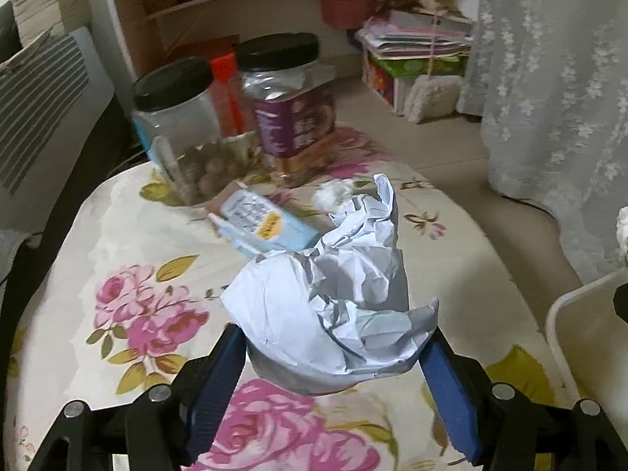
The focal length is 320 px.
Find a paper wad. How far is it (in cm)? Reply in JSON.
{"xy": [333, 301], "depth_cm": 9.2}
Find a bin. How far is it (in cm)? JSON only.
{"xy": [593, 358], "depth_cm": 37.6}
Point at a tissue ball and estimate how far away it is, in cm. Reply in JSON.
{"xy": [333, 192], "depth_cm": 32.1}
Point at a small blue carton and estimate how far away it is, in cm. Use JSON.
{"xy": [266, 223], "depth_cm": 30.5}
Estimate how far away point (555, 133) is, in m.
0.514
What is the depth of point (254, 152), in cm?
39.3
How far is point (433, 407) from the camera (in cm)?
22.4
